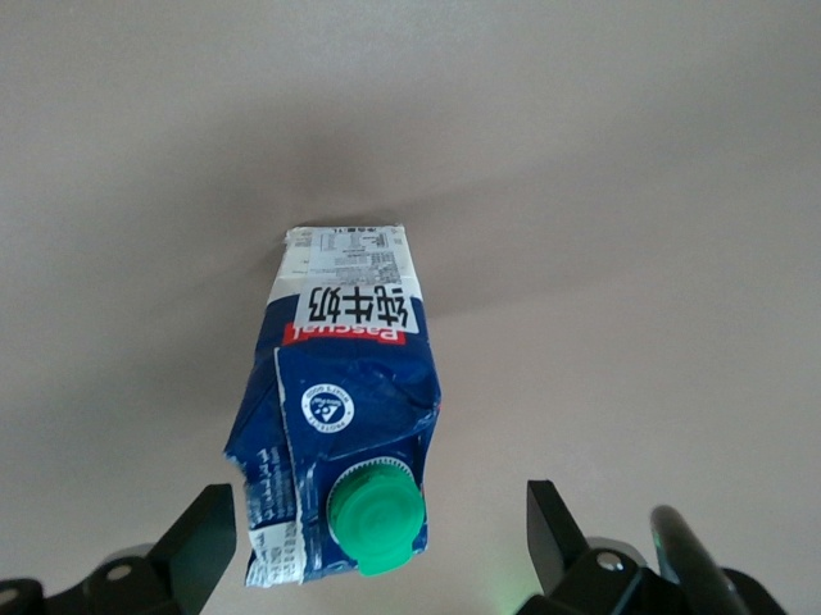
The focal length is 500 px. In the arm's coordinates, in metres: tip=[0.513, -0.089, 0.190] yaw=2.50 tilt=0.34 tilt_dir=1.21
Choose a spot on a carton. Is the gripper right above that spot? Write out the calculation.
Carton: pixel (343, 429)
Spot straight below the gripper: (380, 490)
Offset right in the image ≈ -0.011 m
Offset up in the image ≈ 0.019 m
Image right, in the arm's axes = (cos(yaw), sin(yaw)) = (cos(2.50), sin(2.50)) = (-0.801, 0.598)
Image up, in the arm's axes = (-sin(yaw), cos(yaw)) = (-0.598, -0.801)
Move = offset right × image right + offset up × image up = -0.011 × (-0.801, 0.598) + 0.019 × (-0.598, -0.801) = (-0.003, -0.022) m
Target = tip + move = (0.513, -0.089) + (-0.003, -0.022) = (0.510, -0.111) m
Distance to move = √((-0.003)² + (-0.022)²) = 0.022 m
Lined up (within 0.02 m)? 0.022 ≥ 0.02, so no
